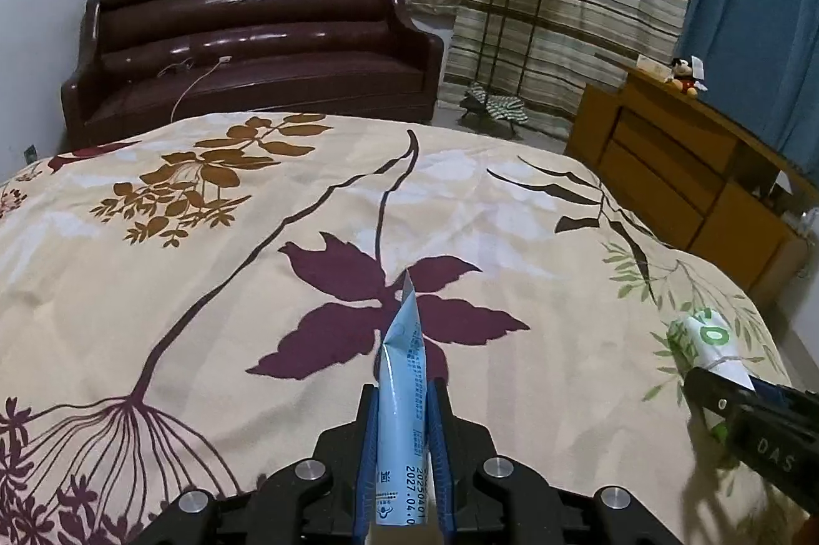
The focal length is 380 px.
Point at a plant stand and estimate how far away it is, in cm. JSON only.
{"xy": [492, 114], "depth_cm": 196.2}
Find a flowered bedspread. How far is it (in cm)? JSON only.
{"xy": [152, 317], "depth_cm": 15.9}
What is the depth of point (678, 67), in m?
1.159
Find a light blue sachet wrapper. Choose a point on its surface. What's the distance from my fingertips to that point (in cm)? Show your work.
Where the fingertips would meet: at (401, 401), depth ≈ 13.1 cm
Light blue sachet wrapper: at (402, 463), depth ≈ 10.0 cm
Forward = object depth − fingertip depth = 10.0 − 13.1 = -3.1 cm
Right of the fingertips ≈ 0.0 cm
Down from the fingertips ≈ 1.0 cm
Straight-line distance = √(forward² + right² + down²) = √((-3.1)² + 0.0² + 1.0²) = 3.3 cm
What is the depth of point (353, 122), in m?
0.404
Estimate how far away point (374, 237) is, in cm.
22.2
